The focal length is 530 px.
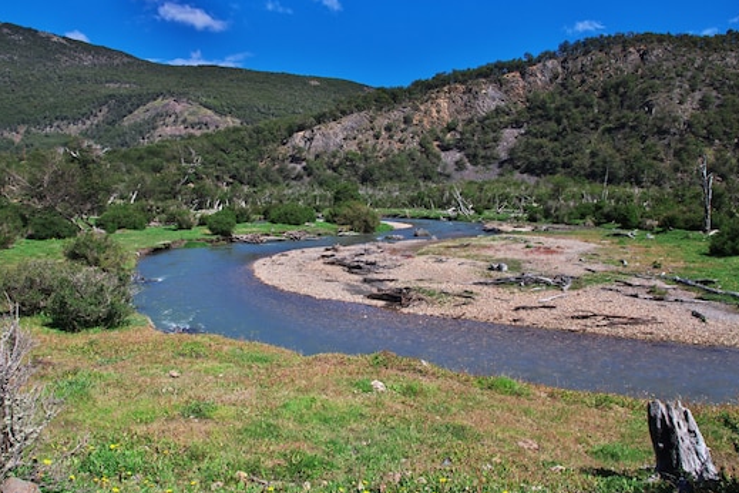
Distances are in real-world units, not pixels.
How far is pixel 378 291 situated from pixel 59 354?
2074 cm

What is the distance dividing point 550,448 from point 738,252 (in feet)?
129

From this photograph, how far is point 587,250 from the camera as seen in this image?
163 feet

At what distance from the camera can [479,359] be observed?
21.6 m

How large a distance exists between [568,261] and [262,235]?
40.5m

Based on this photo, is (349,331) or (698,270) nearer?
(349,331)

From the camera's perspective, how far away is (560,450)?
440 inches

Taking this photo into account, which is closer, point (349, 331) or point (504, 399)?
point (504, 399)

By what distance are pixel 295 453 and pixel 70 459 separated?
3.60m

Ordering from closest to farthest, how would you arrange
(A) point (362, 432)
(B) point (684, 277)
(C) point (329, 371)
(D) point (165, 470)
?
(D) point (165, 470)
(A) point (362, 432)
(C) point (329, 371)
(B) point (684, 277)

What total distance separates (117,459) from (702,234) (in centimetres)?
6393

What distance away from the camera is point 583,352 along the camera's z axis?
880 inches

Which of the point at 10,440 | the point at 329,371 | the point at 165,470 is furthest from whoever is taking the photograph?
the point at 329,371

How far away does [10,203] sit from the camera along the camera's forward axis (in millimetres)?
61226

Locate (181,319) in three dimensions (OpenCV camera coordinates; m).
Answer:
(-10.09, 3.94, 28.61)

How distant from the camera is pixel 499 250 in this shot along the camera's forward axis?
51.0 meters

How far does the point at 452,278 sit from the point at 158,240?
3876 cm

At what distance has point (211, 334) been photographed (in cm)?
2434

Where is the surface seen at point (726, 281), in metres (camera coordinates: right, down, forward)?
(21.43, 2.10, 32.38)

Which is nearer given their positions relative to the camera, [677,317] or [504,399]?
[504,399]

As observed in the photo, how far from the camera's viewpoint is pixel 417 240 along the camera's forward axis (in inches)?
2594

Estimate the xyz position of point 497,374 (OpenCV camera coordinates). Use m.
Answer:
(4.67, 4.66, 19.65)

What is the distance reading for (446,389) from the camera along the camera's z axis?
15.2 meters
